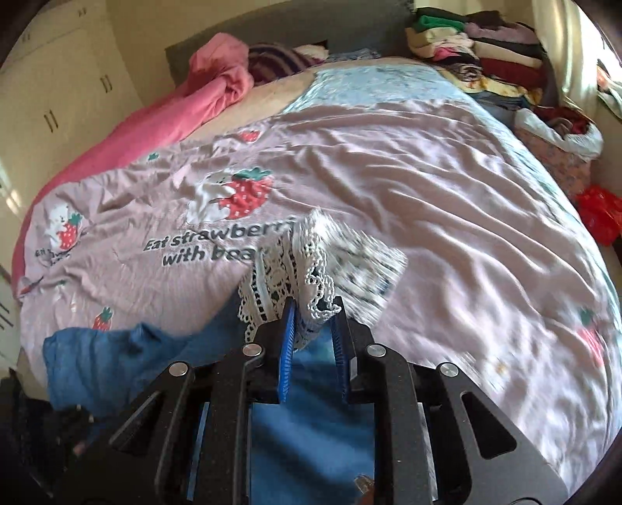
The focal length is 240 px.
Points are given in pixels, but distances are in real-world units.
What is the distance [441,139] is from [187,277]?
0.430m

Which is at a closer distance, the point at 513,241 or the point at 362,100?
the point at 513,241

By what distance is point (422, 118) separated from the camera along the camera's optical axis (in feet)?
1.226

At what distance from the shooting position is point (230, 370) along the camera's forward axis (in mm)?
65

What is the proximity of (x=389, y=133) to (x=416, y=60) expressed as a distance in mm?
1375

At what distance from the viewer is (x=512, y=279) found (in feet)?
0.503

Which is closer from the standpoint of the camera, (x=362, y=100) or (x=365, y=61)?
(x=362, y=100)

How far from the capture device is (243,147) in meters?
0.448

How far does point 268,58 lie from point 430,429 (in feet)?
5.107

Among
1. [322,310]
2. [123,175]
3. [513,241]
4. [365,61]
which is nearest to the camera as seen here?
[322,310]

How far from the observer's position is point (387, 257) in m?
0.171

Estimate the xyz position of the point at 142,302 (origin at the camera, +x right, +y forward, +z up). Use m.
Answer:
(-0.208, 0.238, -0.068)

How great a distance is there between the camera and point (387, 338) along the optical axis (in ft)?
0.535

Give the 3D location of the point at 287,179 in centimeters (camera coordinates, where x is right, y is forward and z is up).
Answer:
(-3.3, 32.9, 9.7)

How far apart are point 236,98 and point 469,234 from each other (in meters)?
0.999

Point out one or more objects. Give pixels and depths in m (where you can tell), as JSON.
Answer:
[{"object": "pink quilt", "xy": [218, 97], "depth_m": 0.785}, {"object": "pink strawberry-print bedcover", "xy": [428, 187], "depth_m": 0.243}, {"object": "red bag", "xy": [599, 214]}]

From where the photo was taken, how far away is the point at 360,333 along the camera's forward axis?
0.292 ft

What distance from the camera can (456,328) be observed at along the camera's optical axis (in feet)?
0.489
